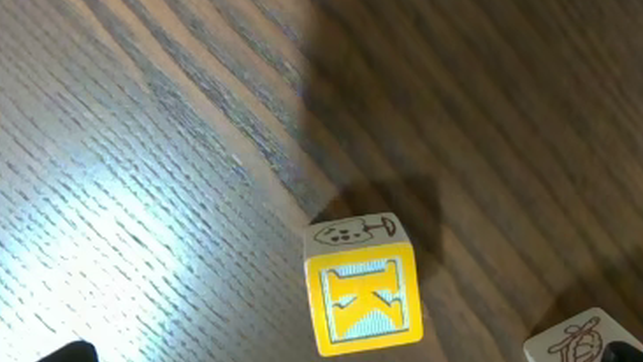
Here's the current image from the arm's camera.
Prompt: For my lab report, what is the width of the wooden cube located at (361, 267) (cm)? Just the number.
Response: 3.0

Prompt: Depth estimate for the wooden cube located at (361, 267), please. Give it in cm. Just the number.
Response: 15.4

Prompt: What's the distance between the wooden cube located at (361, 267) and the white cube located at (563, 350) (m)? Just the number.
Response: 0.079

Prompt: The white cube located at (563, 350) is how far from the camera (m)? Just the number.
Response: 0.183

